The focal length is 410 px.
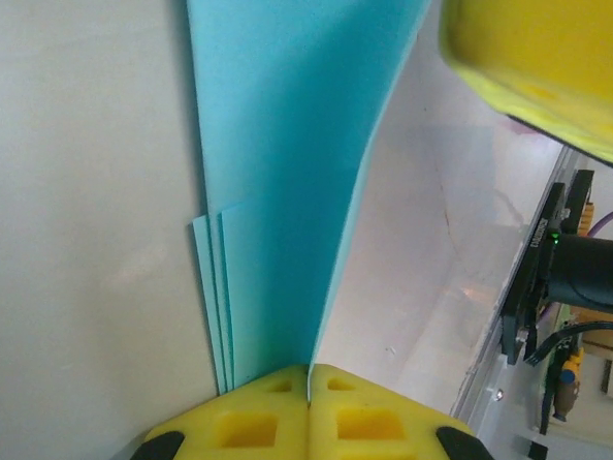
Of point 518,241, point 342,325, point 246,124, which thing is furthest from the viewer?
point 518,241

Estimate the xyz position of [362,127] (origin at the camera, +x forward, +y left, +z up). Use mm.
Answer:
(90, -12, 23)

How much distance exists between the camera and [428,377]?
184mm

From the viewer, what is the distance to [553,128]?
63mm

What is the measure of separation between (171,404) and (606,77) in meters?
0.08

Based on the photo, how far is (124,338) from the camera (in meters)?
0.06

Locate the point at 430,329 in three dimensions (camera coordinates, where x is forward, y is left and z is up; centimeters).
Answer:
(17.5, -5.4, -4.3)

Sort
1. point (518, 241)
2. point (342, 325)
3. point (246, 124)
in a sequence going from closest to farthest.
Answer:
point (246, 124) → point (342, 325) → point (518, 241)

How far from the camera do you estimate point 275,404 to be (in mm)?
72

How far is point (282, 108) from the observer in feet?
0.25

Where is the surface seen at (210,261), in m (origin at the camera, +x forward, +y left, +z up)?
(0.072, 0.017, -0.005)

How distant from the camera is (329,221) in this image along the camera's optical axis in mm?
90

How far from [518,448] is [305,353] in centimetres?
61.3

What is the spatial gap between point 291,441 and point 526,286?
0.32 meters

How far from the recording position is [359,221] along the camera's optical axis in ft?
0.36

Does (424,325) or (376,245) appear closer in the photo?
(376,245)

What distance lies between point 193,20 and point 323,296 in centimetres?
6.1

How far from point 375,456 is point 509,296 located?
294mm

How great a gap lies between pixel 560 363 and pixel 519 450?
0.583 ft

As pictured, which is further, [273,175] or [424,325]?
[424,325]

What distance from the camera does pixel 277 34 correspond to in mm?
70

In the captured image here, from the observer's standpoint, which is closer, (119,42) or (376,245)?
(119,42)

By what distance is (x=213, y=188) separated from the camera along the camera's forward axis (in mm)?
69
